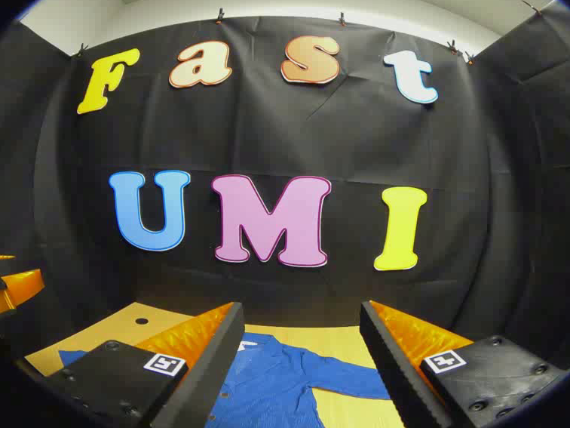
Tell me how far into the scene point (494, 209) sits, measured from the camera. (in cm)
Approx. 64.5 cm.
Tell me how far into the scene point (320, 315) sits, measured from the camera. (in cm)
Approx. 77.4 cm.
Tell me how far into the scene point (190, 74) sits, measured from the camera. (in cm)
Approx. 64.6 cm.
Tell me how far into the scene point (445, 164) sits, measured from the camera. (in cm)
Approx. 65.8 cm.
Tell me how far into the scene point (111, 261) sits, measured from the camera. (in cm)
Approx. 71.9 cm.
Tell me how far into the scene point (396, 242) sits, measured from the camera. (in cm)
Approx. 70.5 cm.
